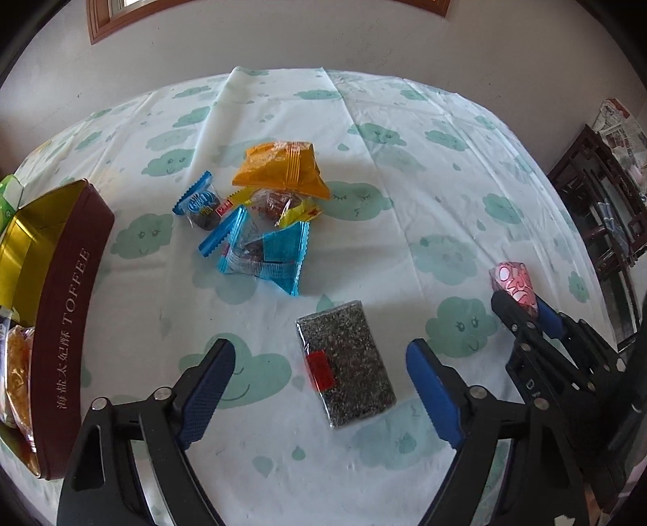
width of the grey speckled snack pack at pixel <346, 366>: 3.4 cm
